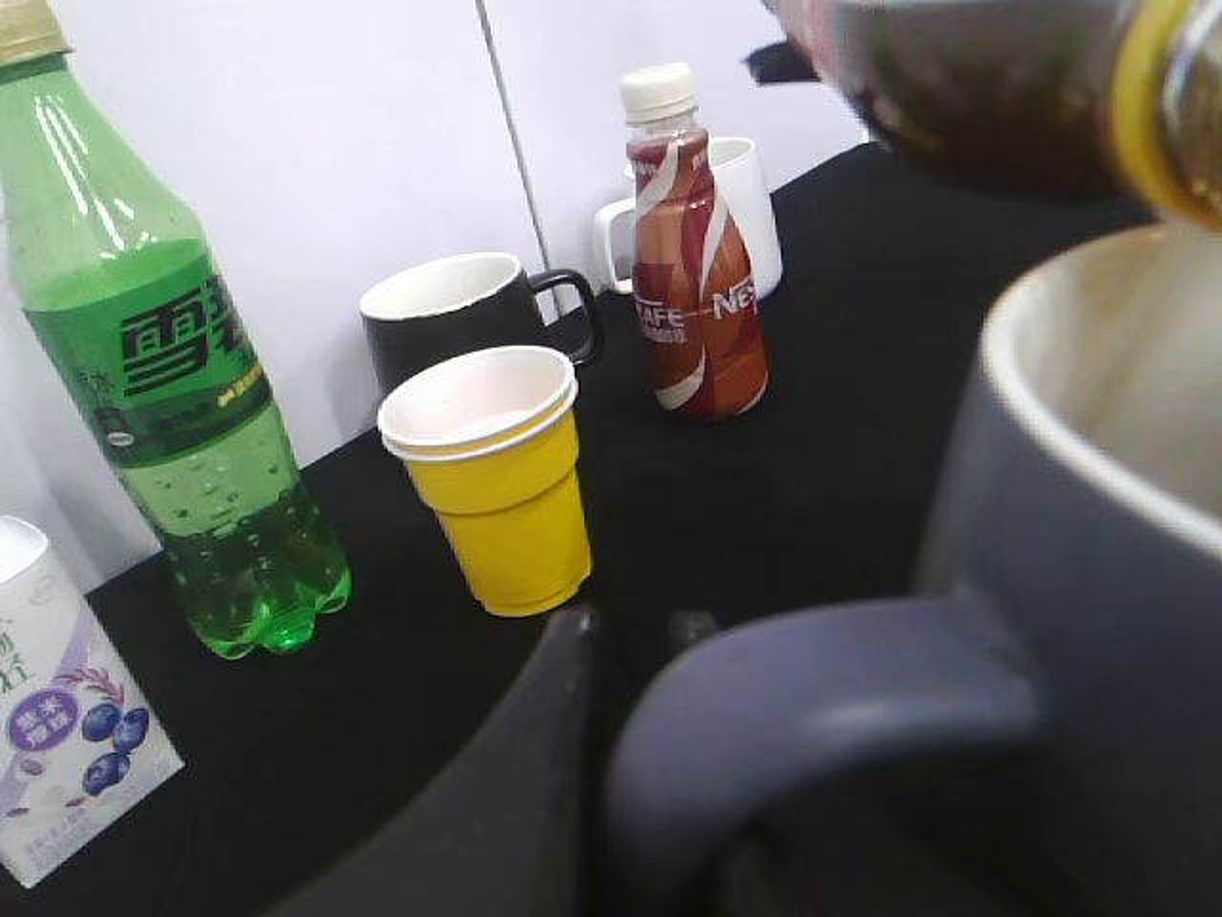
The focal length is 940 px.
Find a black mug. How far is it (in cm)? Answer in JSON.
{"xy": [461, 304], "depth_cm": 42.4}
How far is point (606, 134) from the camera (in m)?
0.615
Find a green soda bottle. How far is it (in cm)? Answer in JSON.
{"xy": [128, 310], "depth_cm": 29.1}
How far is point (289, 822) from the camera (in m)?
0.279
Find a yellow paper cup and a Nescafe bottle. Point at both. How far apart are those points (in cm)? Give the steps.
Yellow paper cup: pixel (499, 476), depth ≈ 31.3 cm
Nescafe bottle: pixel (694, 287), depth ≈ 41.8 cm
Difference across the image ≈ 10.8 cm
Depth difference = 41.8 − 31.3 = 10.5 cm
Straight-line distance = √(difference across the image² + depth difference²) = √(10.8² + 10.5²) = 15.1 cm
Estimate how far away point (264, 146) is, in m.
0.454
